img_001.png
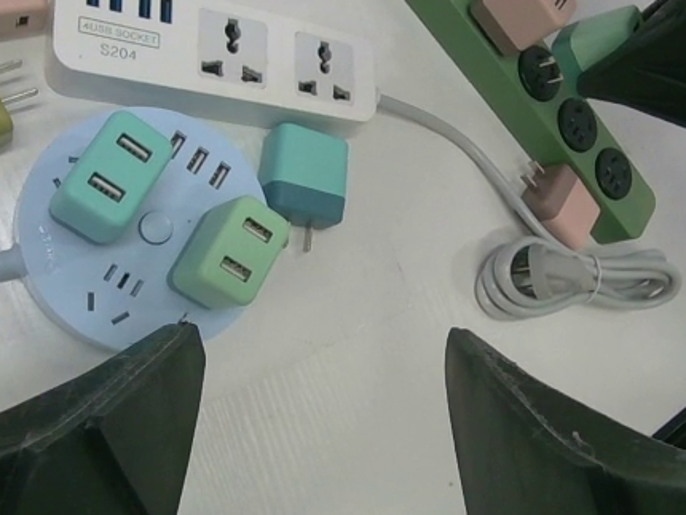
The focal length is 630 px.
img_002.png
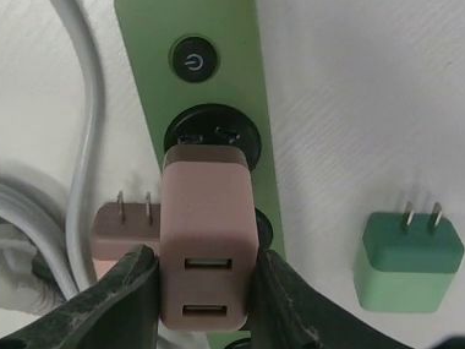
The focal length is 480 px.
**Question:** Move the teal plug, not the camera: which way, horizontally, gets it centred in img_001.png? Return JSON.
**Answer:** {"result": "right"}

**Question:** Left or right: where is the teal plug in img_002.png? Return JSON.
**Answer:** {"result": "right"}

